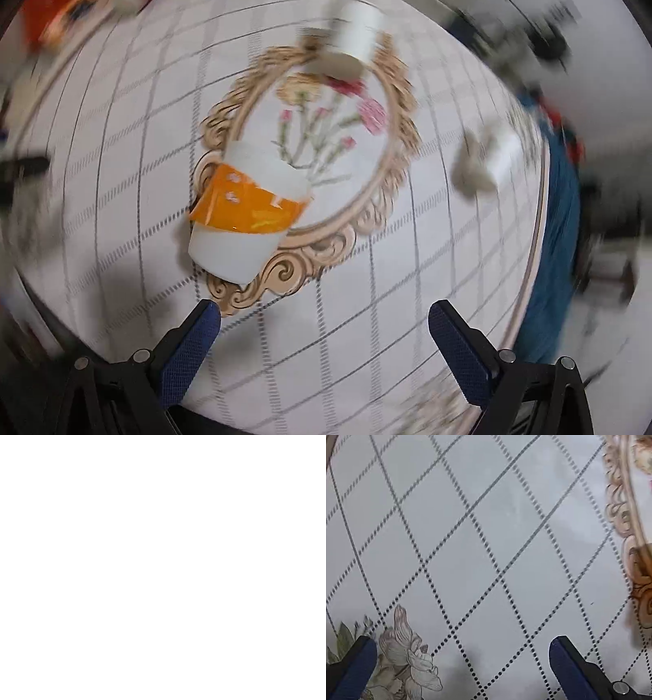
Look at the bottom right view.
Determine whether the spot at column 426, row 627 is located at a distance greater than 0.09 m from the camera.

Yes.

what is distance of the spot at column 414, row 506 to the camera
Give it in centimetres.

I'd say 20.4 cm.

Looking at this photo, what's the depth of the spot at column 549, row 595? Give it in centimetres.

I'd estimate 21.9 cm.

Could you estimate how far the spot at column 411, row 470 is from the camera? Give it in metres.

I'd say 0.201 m.

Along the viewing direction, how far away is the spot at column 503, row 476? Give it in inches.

Approximately 8.2 in.

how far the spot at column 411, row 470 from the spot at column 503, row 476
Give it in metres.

That's roughly 0.086 m.

